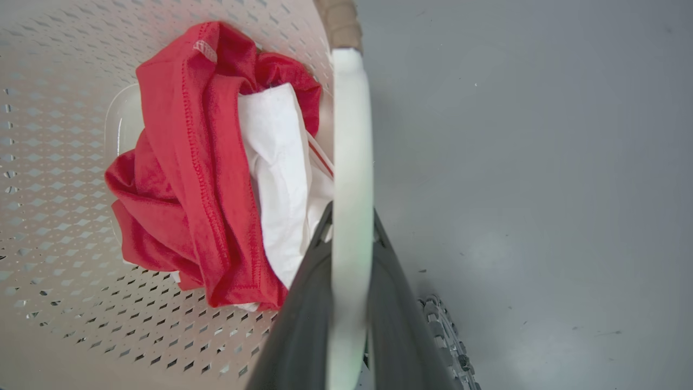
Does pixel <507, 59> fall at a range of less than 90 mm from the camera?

Nope

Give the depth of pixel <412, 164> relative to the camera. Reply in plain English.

Measured from the camera, pixel <412, 164> is 246 mm away.

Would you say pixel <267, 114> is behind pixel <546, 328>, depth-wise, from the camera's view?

Nope

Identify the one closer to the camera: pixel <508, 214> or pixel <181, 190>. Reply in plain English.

Between pixel <181, 190> and pixel <508, 214>, the nearer to the camera turns out to be pixel <181, 190>.

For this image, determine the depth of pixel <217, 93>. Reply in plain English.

Pixel <217, 93> has a depth from the camera of 182 mm.

